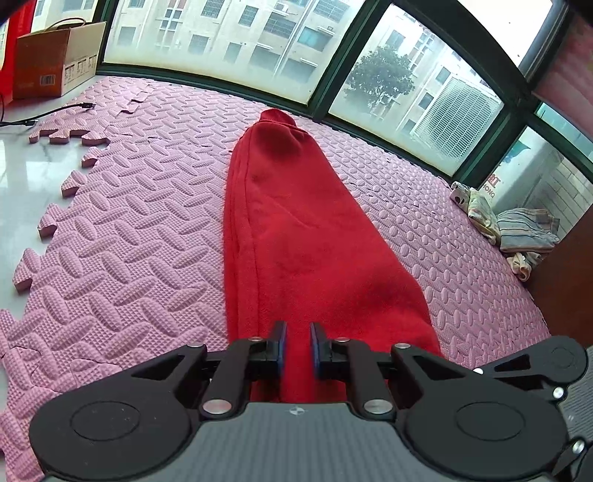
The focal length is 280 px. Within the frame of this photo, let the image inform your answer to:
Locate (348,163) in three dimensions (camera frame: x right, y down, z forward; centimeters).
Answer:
(9.4, -18.4, 49.0)

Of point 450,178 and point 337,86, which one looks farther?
point 450,178

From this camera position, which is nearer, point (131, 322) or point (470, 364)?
point (131, 322)

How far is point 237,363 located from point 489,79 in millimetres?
971

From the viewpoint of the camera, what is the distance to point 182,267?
0.636 ft

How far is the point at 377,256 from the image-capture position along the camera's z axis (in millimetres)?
235

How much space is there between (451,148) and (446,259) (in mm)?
631

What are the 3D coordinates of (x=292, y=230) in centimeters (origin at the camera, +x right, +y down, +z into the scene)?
(-0.5, -2.7, 23.2)

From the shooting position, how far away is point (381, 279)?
0.215 metres

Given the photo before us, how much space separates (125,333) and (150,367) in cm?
9.0

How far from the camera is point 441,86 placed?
61.6 cm

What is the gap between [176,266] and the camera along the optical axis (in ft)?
0.630

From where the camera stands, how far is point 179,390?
6.6 centimetres

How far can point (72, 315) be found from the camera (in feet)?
0.424

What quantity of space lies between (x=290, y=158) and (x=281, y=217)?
12.0cm

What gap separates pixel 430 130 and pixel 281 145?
0.668 meters

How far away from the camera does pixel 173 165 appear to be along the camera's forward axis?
27.2cm

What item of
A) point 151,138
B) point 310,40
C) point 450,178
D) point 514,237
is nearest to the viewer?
point 151,138

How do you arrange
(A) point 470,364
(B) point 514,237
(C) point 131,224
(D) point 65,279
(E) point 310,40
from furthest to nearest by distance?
(B) point 514,237 → (E) point 310,40 → (A) point 470,364 → (C) point 131,224 → (D) point 65,279

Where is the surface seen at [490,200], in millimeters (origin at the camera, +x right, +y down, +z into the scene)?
(855, -271, 984)

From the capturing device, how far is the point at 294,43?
50.6 centimetres

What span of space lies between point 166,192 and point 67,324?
158 mm

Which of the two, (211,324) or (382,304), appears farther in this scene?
(382,304)
